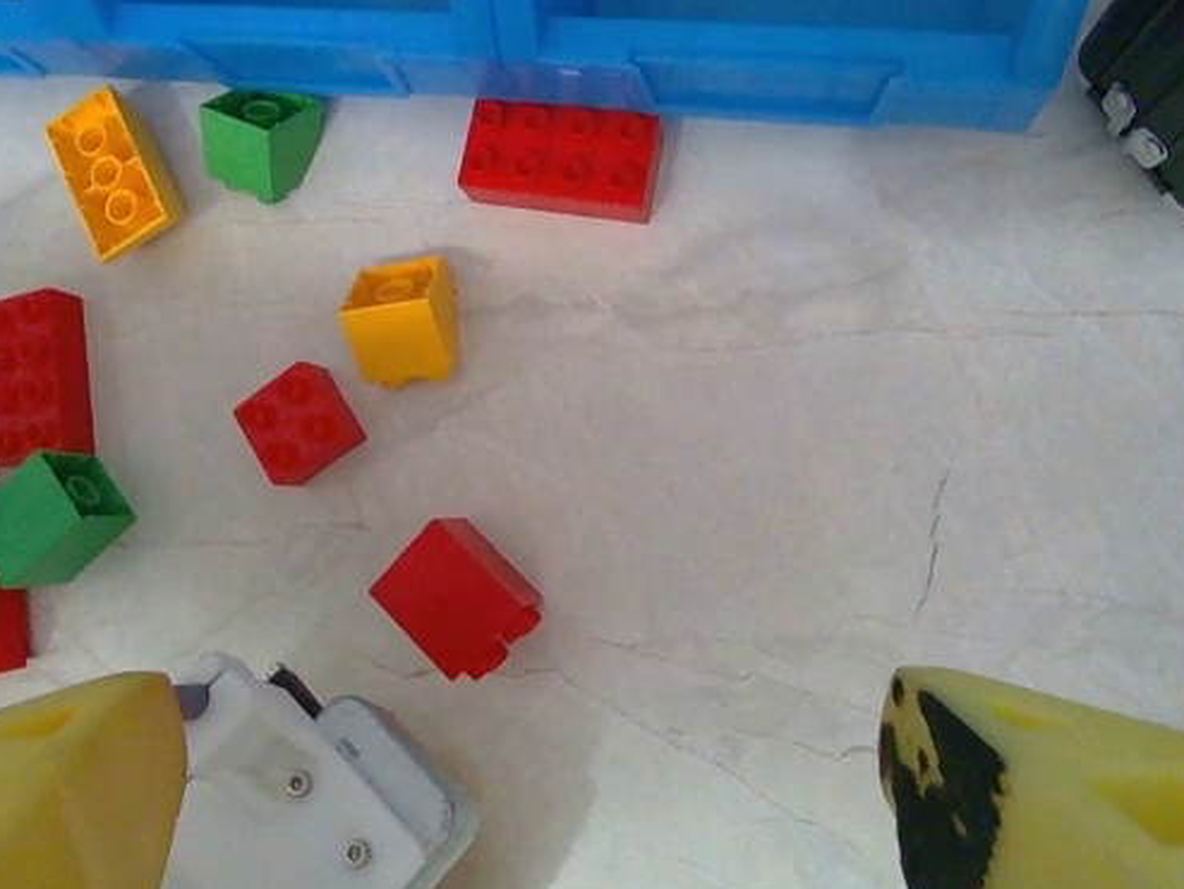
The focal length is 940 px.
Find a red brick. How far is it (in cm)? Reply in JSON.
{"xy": [562, 159], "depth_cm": 31.0}
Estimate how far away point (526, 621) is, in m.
0.291
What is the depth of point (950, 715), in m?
0.079
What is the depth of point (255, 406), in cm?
32.2
